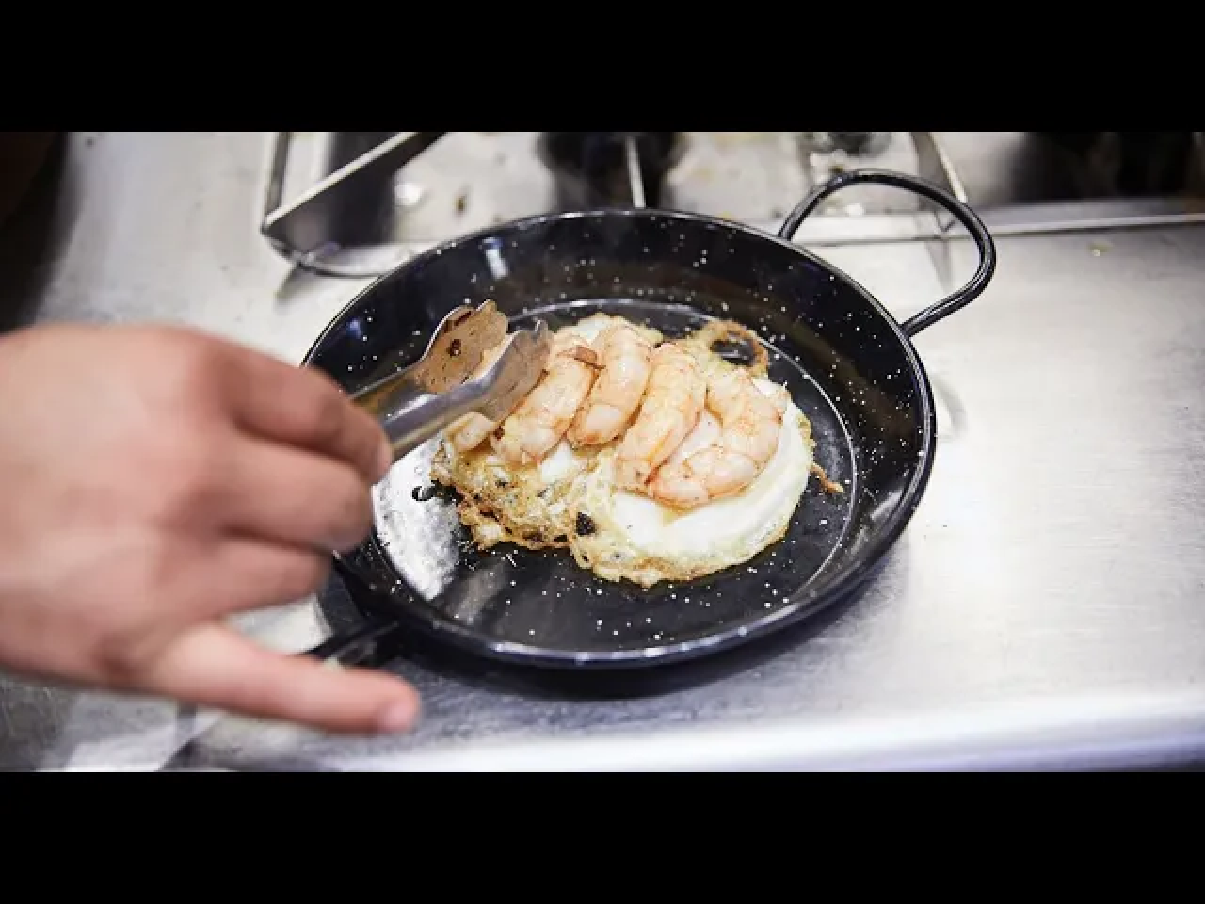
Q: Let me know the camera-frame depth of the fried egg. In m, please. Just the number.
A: 0.520
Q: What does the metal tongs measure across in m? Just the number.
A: 0.034
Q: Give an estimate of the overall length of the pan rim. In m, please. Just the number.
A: 0.185
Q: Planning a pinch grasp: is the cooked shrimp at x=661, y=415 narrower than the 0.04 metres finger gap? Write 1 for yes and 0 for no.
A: 1
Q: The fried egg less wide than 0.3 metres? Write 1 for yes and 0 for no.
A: 1
